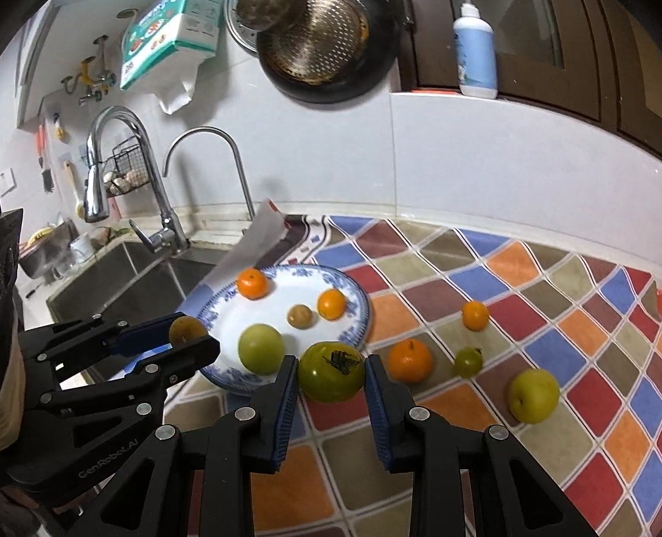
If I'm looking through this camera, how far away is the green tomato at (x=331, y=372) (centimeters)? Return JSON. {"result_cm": 10.5}
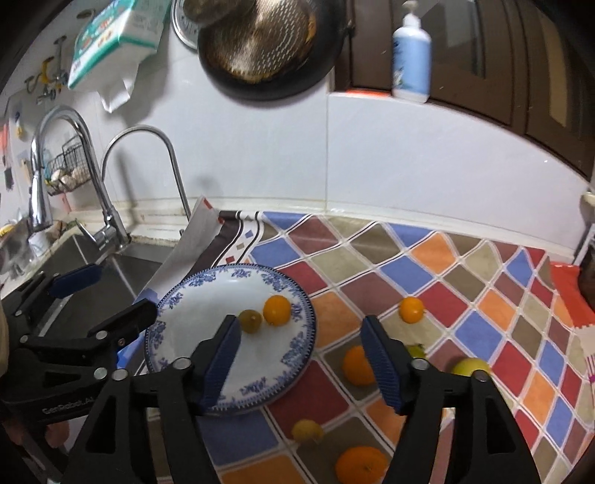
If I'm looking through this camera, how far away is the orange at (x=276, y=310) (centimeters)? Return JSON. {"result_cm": 25.5}
